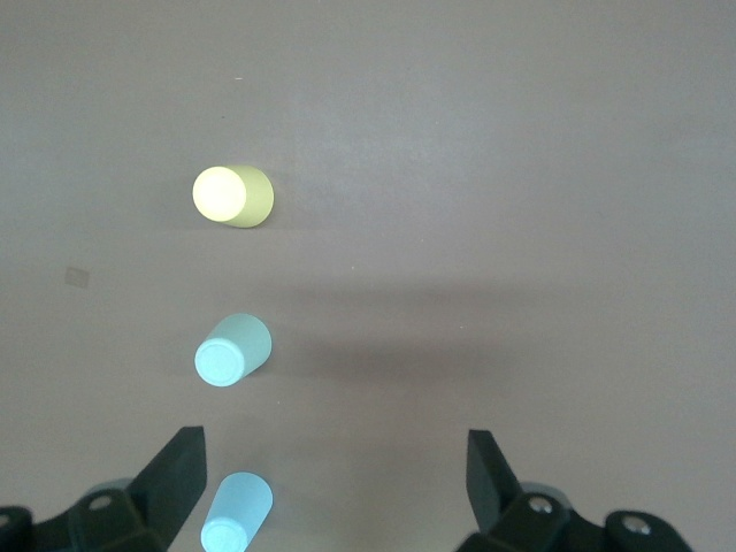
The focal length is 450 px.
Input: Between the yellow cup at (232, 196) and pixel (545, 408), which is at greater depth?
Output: Pixel (545, 408) is further.
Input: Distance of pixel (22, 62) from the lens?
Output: Somewhere near 528 millimetres.
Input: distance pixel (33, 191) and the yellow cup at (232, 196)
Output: 293 millimetres or so.
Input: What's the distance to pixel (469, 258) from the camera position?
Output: Maybe 546 millimetres.
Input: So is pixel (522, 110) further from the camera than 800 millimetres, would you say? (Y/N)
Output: N
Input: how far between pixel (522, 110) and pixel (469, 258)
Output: Close to 183 millimetres.
